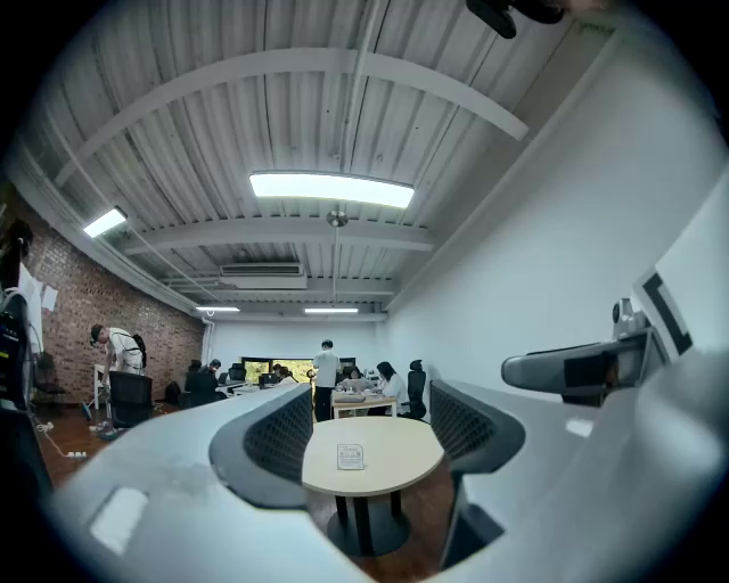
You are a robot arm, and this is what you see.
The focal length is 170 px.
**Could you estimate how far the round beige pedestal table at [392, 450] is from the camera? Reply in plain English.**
It's roughly 0.73 m from the lens.

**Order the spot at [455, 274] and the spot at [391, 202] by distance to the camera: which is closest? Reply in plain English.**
The spot at [391, 202], by the look of it.

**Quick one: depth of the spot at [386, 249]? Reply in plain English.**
Its depth is about 2.68 m.

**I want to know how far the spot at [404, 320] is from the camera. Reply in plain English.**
I'd say 3.39 m.

